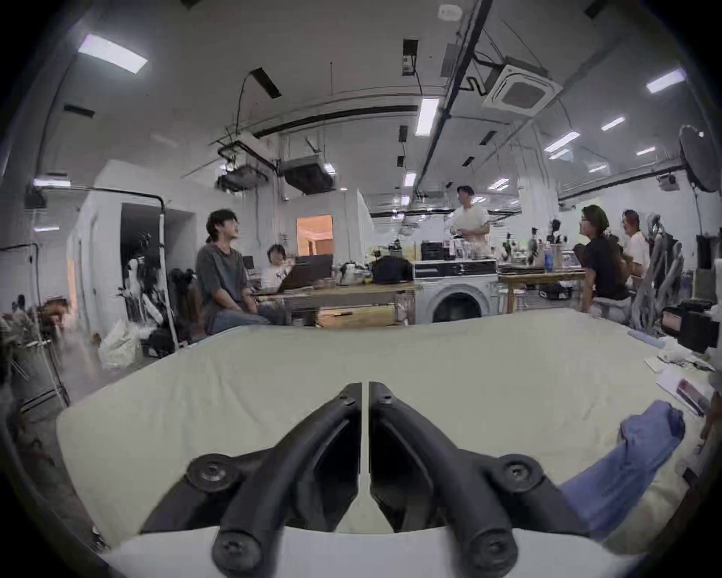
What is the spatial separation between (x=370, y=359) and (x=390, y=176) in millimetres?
8671

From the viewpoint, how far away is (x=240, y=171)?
4.226 meters

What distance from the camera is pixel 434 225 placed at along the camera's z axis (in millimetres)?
7890

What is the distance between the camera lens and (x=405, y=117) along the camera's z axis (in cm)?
493.3

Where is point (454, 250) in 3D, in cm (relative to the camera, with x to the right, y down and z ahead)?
(69.1, -29.5, 148.0)

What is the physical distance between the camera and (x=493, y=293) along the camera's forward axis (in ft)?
4.059

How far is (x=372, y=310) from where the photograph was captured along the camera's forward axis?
6.317 ft

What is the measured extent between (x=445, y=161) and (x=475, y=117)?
294.7 cm

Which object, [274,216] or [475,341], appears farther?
[274,216]

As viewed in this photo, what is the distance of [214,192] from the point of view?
409.3 centimetres

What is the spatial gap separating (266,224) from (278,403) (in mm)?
6066

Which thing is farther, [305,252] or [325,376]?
[305,252]

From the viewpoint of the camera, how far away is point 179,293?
11.123 feet

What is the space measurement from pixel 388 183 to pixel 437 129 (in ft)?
14.751

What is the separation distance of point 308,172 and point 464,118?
195.64 inches

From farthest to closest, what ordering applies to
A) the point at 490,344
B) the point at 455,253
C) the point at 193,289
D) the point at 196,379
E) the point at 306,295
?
the point at 193,289 → the point at 455,253 → the point at 306,295 → the point at 490,344 → the point at 196,379

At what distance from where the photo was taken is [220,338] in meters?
0.876

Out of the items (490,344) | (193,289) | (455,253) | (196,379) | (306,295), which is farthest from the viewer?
(193,289)

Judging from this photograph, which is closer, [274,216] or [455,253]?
[455,253]

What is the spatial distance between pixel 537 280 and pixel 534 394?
121.4 cm

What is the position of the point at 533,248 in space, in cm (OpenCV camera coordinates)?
(409.6, -97.9, 396.1)

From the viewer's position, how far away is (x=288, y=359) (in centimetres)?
67.5

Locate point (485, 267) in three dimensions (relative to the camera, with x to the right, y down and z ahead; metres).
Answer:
(0.797, -0.142, 1.228)
